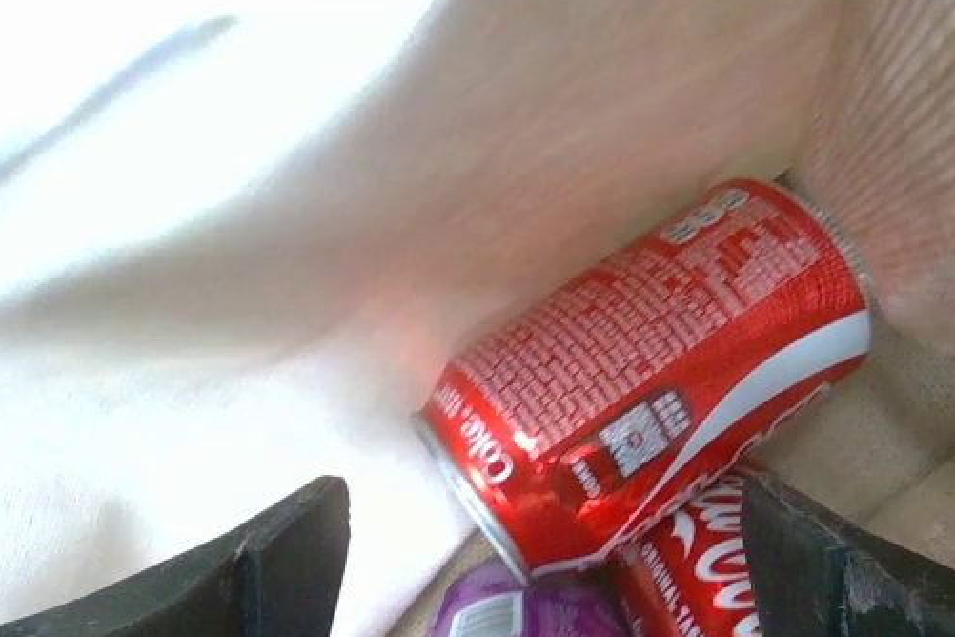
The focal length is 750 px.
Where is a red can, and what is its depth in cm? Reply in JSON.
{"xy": [586, 418], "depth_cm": 16.4}
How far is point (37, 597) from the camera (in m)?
0.16
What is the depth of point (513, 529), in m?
0.17
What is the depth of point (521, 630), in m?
0.16
